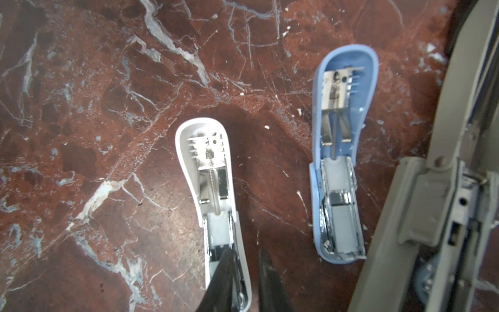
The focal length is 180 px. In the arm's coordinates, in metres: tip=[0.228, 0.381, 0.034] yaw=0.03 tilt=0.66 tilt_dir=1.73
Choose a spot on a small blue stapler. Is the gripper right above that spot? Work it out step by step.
Small blue stapler: at (343, 135)
Going straight down, the gripper lands at: (242, 252)
Gap right in the image ~ 0.060 m
Gap up in the image ~ 0.062 m
Image right, in the arm's axes = (cos(yaw), sin(yaw)) = (cos(0.03), sin(0.03)) = (1.000, 0.030)
Image up, in the arm's axes = (-sin(yaw), cos(yaw)) = (-0.030, 1.000)
Move = gap right * image right + gap up * image up = 0.060 * (1.000, 0.030) + 0.062 * (-0.030, 1.000) = (0.058, 0.064) m
Target = tip + move = (0.228, 0.381) + (0.058, 0.064) = (0.286, 0.445) m
Distance to move = sqrt(0.058**2 + 0.064**2) = 0.086 m
Lined up (within 0.02 m)? 0.086 >= 0.02, so no
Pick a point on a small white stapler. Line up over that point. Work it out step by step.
Small white stapler: at (208, 167)
Going straight down, the gripper lands at: (242, 252)
Gap right in the image ~ -0.019 m
Gap up in the image ~ 0.046 m
Image right, in the arm's axes = (cos(yaw), sin(yaw)) = (cos(0.03), sin(0.03)) = (1.000, 0.030)
Image up, in the arm's axes = (-sin(yaw), cos(yaw)) = (-0.030, 1.000)
Move = gap right * image right + gap up * image up = -0.019 * (1.000, 0.030) + 0.046 * (-0.030, 1.000) = (-0.020, 0.045) m
Target = tip + move = (0.228, 0.381) + (-0.020, 0.045) = (0.208, 0.426) m
Distance to move = sqrt((-0.020)**2 + 0.045**2) = 0.049 m
Lined up before the move (within 0.02 m)? 0.049 >= 0.02, so no
